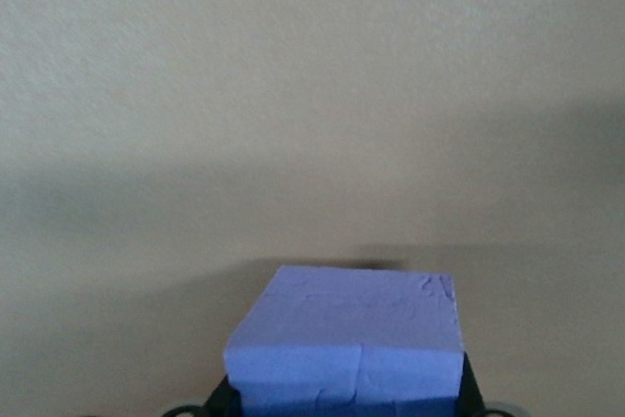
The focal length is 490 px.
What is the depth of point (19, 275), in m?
0.209
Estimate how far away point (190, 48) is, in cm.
19.3
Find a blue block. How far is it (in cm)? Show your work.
Pixel: (344, 361)
Edge pixels: (232, 384), (459, 384)
Size in the image = 459 - 232 = 227 px
Actual size: about 6.0 cm
Distance = focal length * actual size / size in the image = 490 * 6.0 / 227 = 13.0 cm
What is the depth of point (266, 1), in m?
0.191
